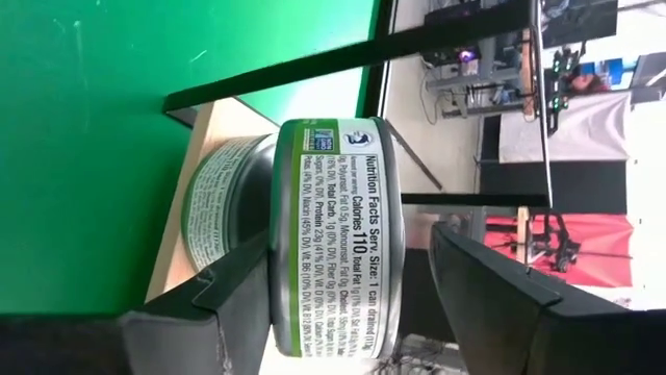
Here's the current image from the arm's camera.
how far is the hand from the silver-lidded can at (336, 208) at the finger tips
Close to 2.1 cm.

